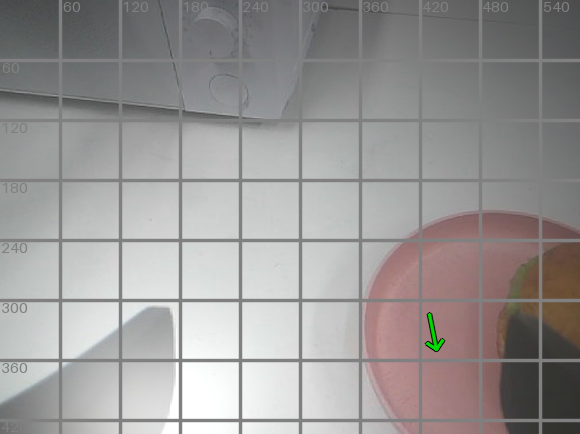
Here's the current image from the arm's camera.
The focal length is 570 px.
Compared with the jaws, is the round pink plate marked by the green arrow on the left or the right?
Right, judging by the image.
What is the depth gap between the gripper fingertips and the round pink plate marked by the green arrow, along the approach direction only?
21.7 cm in the pointing direction.
